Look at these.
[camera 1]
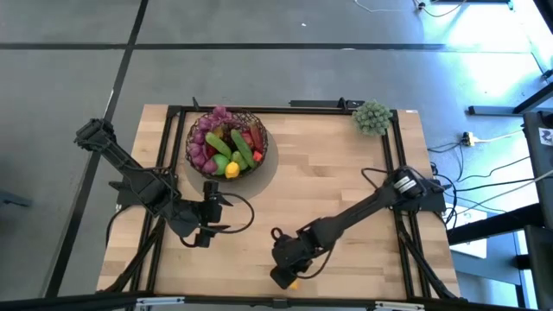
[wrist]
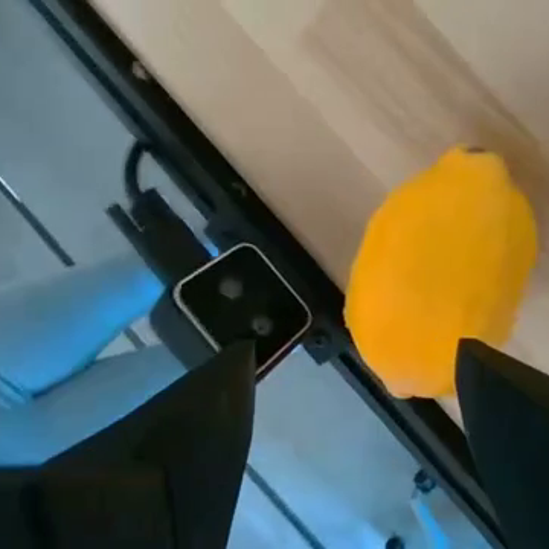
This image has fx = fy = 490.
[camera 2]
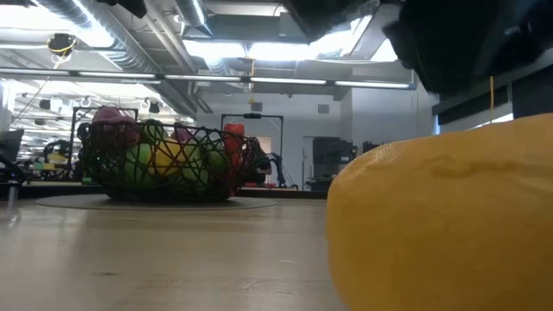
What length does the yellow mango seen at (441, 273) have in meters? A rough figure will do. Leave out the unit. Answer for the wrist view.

0.07

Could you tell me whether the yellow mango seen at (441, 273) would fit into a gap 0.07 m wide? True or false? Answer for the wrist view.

true

